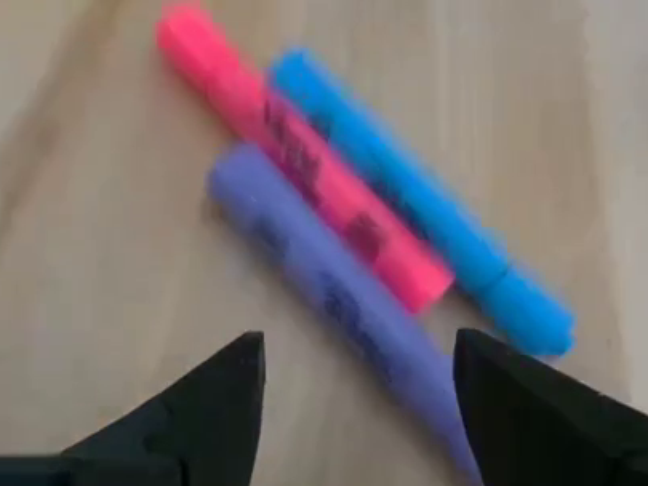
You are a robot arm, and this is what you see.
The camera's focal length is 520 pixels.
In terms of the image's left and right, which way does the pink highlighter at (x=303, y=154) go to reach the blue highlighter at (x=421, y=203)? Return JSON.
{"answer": "right"}
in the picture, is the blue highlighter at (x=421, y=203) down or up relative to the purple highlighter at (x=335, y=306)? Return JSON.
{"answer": "up"}
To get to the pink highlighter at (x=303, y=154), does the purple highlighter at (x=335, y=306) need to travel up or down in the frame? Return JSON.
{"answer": "up"}
